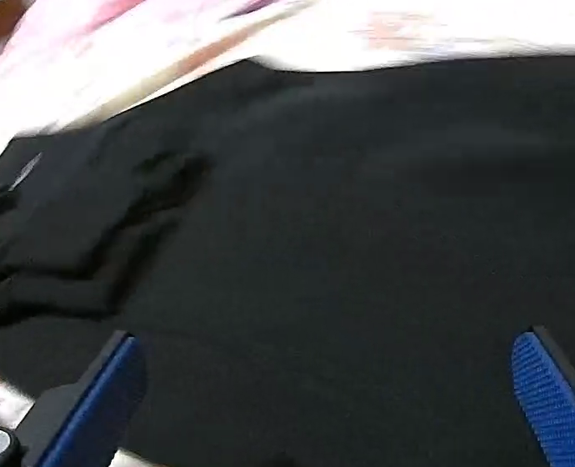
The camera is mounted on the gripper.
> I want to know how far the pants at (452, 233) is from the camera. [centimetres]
20.9
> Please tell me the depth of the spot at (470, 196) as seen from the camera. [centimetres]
21.9
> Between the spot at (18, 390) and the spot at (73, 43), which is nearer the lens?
spot at (18, 390)
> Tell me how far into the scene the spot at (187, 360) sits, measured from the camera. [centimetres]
21.6
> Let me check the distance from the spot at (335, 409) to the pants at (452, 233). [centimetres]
8.9
